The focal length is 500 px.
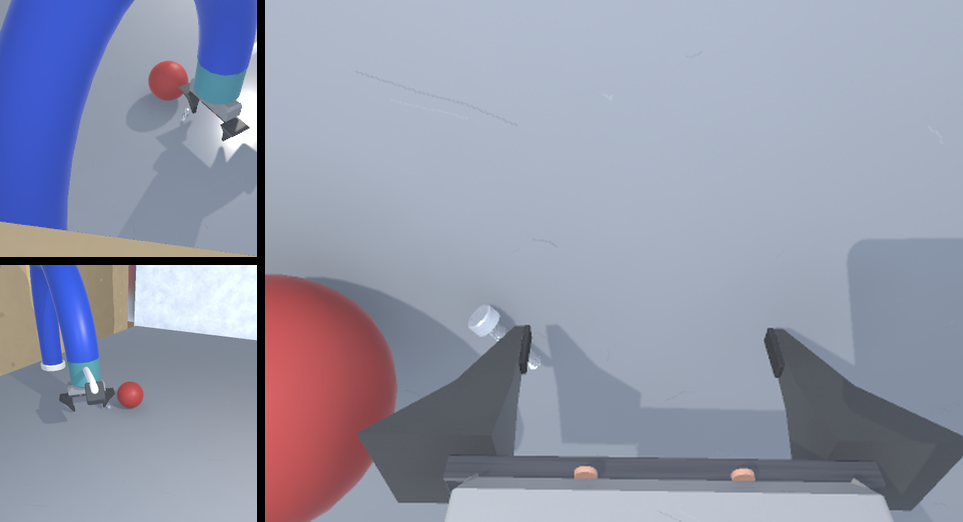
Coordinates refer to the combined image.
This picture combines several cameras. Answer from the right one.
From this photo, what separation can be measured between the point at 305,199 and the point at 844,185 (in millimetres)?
145

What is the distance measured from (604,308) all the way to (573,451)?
3.73 inches

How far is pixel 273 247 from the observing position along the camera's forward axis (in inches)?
5.86

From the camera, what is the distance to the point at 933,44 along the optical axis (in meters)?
0.104

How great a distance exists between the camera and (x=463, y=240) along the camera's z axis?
144 mm

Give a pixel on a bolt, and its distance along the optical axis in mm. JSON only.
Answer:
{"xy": [490, 325], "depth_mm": 157}

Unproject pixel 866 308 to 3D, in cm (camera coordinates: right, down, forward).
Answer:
(7.8, 1.5, 15.7)

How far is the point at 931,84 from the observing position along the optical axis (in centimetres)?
11.0

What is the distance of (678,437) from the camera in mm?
212

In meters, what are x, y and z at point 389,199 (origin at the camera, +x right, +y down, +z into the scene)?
(-0.062, -0.017, 0.135)

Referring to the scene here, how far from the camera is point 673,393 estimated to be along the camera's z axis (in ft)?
0.627

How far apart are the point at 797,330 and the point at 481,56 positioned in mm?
126

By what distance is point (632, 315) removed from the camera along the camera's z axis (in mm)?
163

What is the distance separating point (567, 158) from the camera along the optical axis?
0.125 meters
